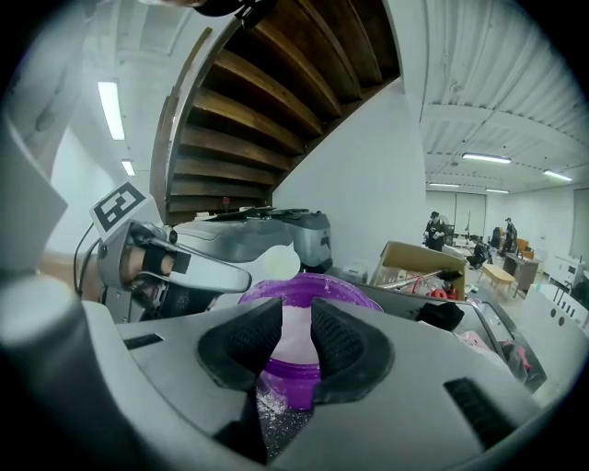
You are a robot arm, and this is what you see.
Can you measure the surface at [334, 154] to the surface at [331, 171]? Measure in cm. approximately 18.7 centimeters
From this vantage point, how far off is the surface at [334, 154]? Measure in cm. approximately 130.6 centimeters
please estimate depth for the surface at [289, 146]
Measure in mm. approximately 1281 millimeters
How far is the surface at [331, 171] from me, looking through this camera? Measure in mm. approximately 1360 millimeters
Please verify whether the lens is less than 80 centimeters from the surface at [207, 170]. no
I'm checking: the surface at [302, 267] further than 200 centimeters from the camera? no
